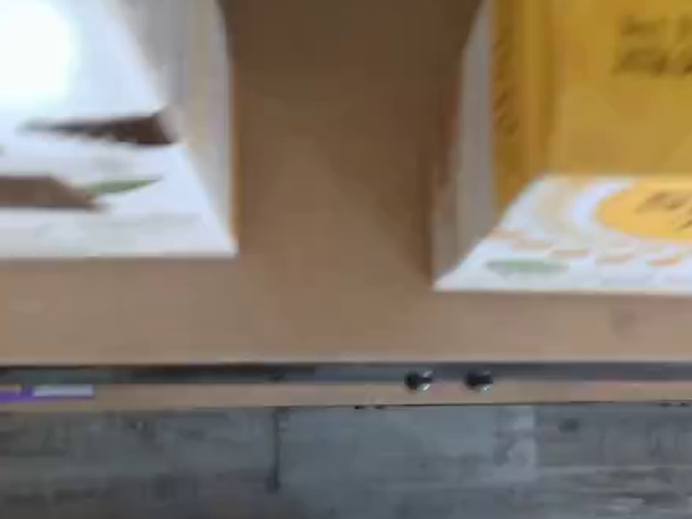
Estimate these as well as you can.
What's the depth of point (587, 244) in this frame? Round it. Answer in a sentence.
The z-distance from the camera to point (587, 244) is 19 cm.
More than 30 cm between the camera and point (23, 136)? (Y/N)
N
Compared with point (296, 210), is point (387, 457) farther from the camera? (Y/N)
Y
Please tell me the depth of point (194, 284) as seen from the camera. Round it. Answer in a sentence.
Point (194, 284) has a depth from the camera of 27 cm.
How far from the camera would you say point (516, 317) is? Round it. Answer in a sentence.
Point (516, 317) is at a depth of 27 cm.
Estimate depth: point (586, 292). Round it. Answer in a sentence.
From where the picture was taken, point (586, 292) is about 27 cm away.
